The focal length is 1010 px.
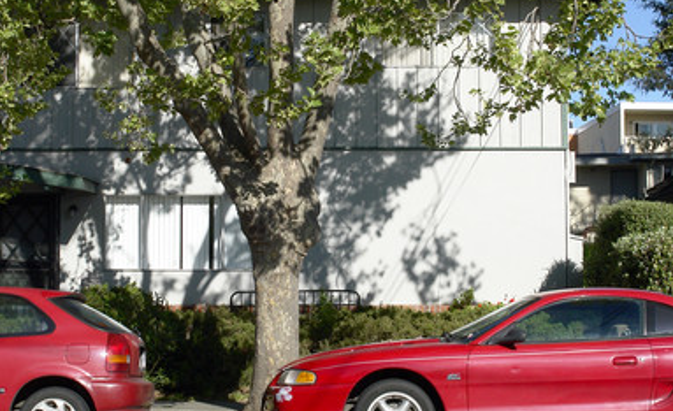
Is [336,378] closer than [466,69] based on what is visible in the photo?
Yes

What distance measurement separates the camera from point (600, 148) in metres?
45.3

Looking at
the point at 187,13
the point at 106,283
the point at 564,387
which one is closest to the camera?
the point at 564,387

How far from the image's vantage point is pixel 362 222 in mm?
16181

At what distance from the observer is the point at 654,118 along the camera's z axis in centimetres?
4850

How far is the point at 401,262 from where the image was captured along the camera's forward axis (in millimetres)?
16188

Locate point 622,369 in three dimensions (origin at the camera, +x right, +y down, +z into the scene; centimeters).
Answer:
(241, 138, 851)

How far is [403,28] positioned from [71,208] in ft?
26.0

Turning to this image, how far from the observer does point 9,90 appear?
10074 millimetres

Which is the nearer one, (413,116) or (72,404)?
(72,404)

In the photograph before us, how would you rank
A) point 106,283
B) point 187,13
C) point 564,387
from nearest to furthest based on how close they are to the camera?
1. point 564,387
2. point 187,13
3. point 106,283

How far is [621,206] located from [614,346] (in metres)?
9.18

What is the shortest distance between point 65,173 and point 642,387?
992 centimetres

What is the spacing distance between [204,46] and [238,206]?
5.67 ft

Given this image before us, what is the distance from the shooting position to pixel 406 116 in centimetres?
1622

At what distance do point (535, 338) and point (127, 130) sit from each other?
6486 mm

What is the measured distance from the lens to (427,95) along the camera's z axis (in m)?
11.9

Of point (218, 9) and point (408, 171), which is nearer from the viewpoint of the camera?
point (218, 9)

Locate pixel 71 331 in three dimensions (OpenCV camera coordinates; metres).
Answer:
(-2.35, 1.11, 8.90)

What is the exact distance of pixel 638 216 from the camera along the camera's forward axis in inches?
643

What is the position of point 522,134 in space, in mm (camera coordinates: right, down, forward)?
(2965, -1133, 16127)

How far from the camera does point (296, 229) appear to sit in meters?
10.6

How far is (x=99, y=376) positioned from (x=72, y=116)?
8266 millimetres
